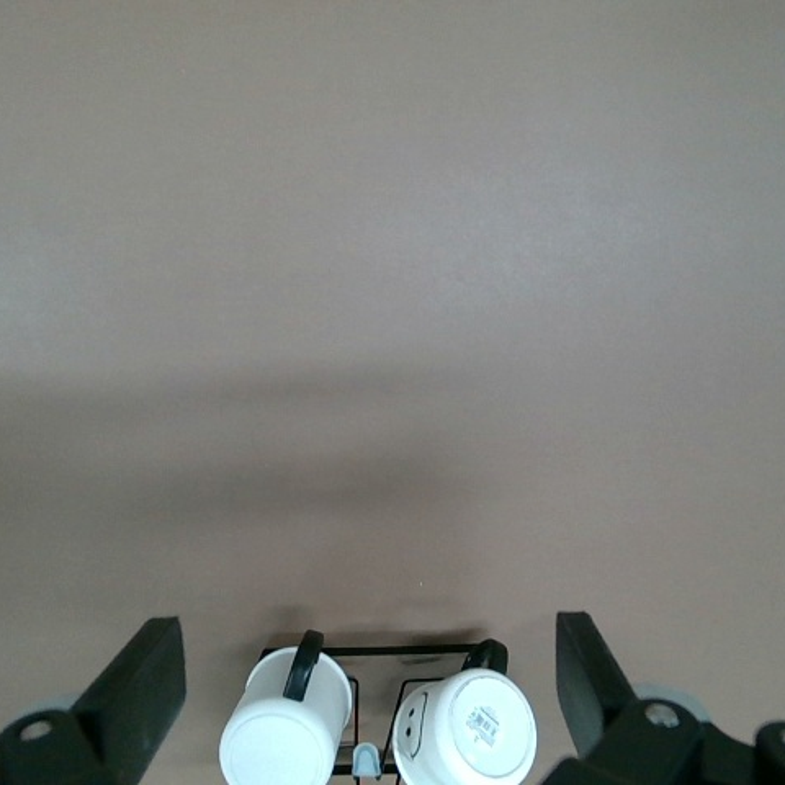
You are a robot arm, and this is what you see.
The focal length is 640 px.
Estimate the sideways and vertical offset of the cup at (283, 731) from the gripper's line of sight.
1) right 82 mm, then up 221 mm
2) right 82 mm, then down 221 mm
3) left 82 mm, then up 221 mm
4) left 82 mm, then down 221 mm
4
200 mm forward along the gripper axis — would that still leave it short of the cup at (283, 731)?
1) No
2) Yes
2
